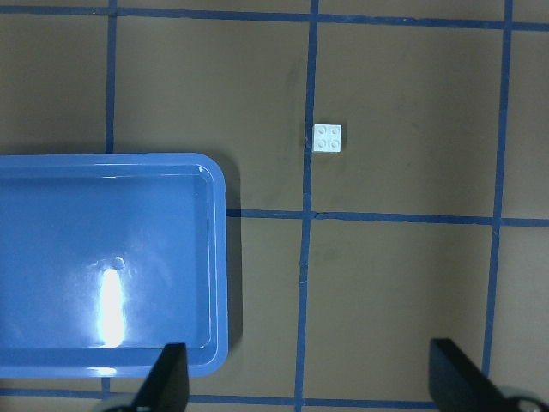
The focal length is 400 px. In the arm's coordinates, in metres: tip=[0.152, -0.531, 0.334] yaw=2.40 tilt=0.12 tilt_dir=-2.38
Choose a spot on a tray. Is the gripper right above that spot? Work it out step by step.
Tray: at (104, 258)
Going straight down, the gripper lands at: (285, 253)
Offset right in the image ≈ -0.226 m
Offset up in the image ≈ 0.000 m
Image right, in the arm's axes = (cos(yaw), sin(yaw)) = (cos(2.40), sin(2.40)) = (-0.737, 0.675)
Image up, in the arm's axes = (-sin(yaw), cos(yaw)) = (-0.675, -0.737)
Move = offset right × image right + offset up × image up = -0.226 × (-0.737, 0.675) + 0.000 × (-0.675, -0.737) = (0.167, -0.153) m
Target = tip + move = (0.152, -0.531) + (0.167, -0.153) = (0.319, -0.684) m
Length of the move = √(0.167² + (-0.153)²) = 0.226 m
Lined up (within 0.02 m)? 0.226 ≥ 0.02, so no
